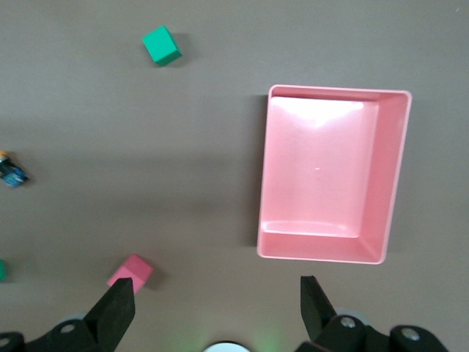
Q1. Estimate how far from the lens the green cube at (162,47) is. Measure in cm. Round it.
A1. About 53 centimeters.

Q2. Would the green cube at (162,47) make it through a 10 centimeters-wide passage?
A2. Yes.

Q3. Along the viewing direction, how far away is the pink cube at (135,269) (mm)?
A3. About 635 millimeters.

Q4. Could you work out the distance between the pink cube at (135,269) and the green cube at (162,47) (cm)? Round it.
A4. About 47 centimeters.

